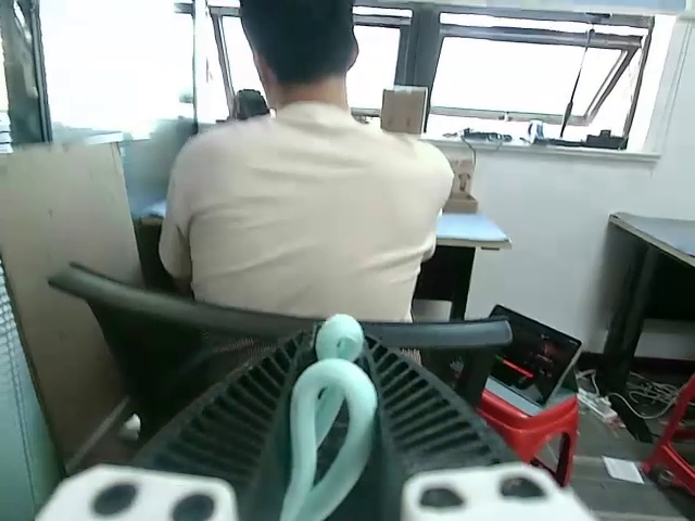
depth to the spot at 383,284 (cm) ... 71.4
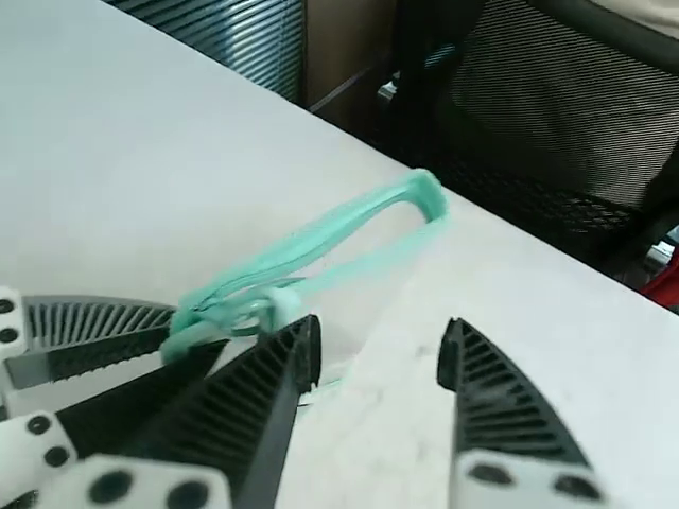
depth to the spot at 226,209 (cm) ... 42.2
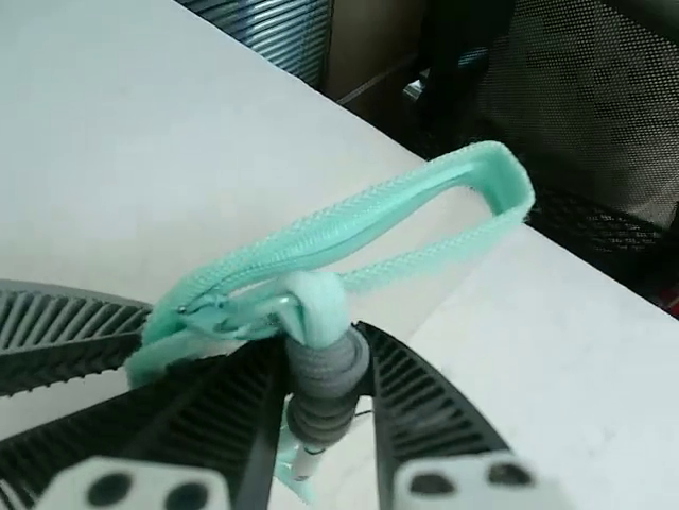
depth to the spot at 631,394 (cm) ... 37.2
